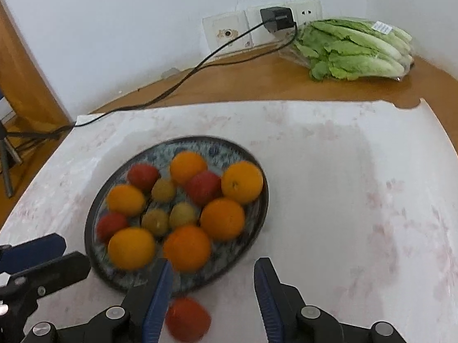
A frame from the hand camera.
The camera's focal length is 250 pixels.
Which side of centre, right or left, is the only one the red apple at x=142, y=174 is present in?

left

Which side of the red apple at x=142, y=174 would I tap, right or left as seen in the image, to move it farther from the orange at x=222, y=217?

right

